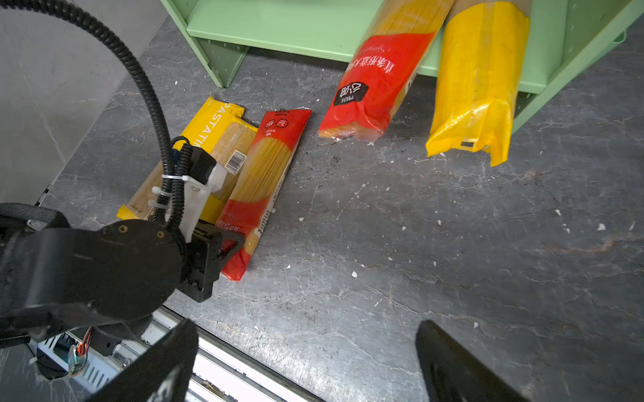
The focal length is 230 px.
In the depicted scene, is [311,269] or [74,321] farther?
[311,269]

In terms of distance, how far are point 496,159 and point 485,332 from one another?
20.7 centimetres

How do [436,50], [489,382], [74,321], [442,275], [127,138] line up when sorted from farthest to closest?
[127,138], [442,275], [436,50], [74,321], [489,382]

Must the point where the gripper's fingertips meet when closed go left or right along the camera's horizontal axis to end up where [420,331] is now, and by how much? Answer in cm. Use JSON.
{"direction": "right", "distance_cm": 4.6}

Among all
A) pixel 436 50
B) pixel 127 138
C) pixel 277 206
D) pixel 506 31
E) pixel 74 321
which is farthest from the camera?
pixel 127 138

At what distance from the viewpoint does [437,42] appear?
26.2 cm

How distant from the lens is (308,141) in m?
0.40

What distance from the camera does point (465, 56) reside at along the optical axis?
21.8cm

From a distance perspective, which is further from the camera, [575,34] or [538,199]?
[538,199]

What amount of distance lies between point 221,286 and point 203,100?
0.35 meters

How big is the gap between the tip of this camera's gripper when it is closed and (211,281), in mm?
184

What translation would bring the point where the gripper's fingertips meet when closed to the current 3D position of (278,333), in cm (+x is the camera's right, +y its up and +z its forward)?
(-4.5, -12.3, 22.3)

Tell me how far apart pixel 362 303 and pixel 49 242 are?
30.6 cm

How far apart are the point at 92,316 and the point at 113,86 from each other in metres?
0.66

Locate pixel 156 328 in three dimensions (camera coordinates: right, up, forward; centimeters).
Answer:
(-23.5, -18.2, 34.6)

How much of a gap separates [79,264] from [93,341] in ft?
1.18

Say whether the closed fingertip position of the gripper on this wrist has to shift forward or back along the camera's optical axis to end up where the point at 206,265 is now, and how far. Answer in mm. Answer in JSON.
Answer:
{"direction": "forward", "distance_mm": 135}

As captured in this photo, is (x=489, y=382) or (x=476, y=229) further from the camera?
(x=476, y=229)

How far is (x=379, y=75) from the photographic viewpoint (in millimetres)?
220

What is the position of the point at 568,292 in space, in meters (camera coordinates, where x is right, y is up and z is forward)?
(0.321, -0.106, 0.280)

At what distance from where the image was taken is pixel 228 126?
1.352 ft

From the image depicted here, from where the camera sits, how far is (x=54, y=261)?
0.11 m

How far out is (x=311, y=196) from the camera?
1.212 feet

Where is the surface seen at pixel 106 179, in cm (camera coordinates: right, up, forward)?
(-40.8, 4.2, 45.4)

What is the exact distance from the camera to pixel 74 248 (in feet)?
0.38

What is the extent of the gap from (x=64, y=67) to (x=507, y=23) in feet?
2.56

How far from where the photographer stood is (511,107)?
0.619 feet
